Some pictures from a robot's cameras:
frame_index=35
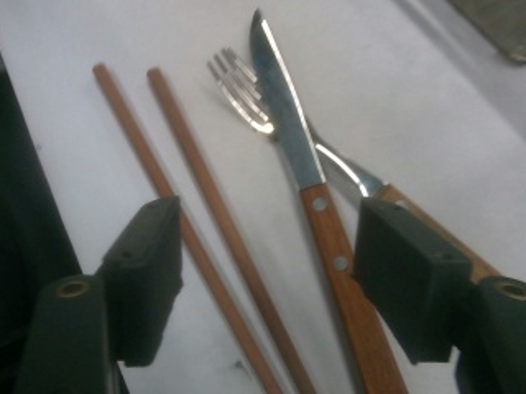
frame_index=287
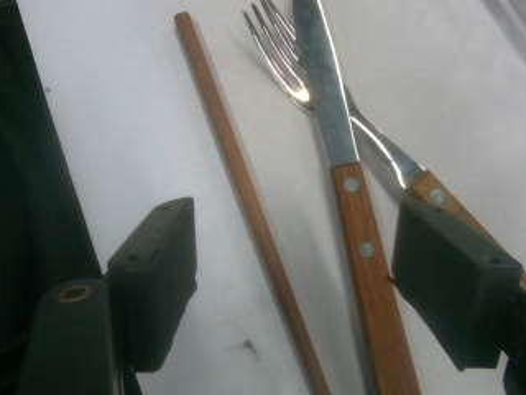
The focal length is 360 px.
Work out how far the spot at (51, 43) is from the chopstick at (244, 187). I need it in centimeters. About 12.0 centimetres.
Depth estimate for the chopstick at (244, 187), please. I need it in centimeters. 15.7 centimetres, roughly.
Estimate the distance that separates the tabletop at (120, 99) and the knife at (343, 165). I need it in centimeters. About 10.6 centimetres apart.
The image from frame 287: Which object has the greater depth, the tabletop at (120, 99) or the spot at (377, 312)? That would be the tabletop at (120, 99).
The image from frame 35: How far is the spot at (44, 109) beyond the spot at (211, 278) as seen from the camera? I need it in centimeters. Looks like 2.6 centimetres.
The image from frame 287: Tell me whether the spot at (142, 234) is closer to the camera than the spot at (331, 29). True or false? True
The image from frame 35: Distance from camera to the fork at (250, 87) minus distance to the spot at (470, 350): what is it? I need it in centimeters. Estimated 12.7 centimetres.
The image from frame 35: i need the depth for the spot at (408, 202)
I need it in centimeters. Close to 16.1 centimetres.
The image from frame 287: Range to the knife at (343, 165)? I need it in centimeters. Roughly 14.9 centimetres.
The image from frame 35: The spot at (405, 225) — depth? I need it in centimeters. Around 8.2 centimetres.
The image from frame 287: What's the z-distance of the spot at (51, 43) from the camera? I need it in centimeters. It's roughly 17.3 centimetres from the lens.
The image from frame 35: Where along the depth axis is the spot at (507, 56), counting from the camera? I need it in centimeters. Its depth is about 19.8 centimetres.
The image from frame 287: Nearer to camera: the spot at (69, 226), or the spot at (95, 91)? The spot at (95, 91) is nearer the lens.
